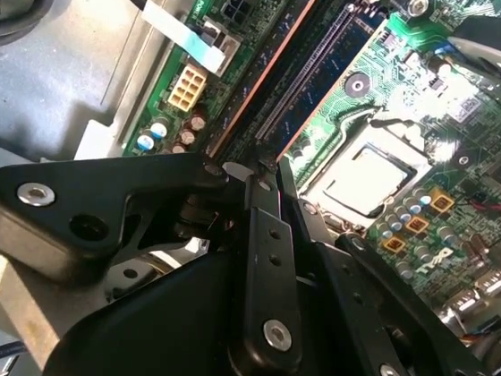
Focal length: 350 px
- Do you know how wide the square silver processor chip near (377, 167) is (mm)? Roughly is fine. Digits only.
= 55
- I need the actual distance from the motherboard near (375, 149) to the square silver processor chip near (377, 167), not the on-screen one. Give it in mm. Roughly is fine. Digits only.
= 11
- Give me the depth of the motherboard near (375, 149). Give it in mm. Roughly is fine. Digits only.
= 180
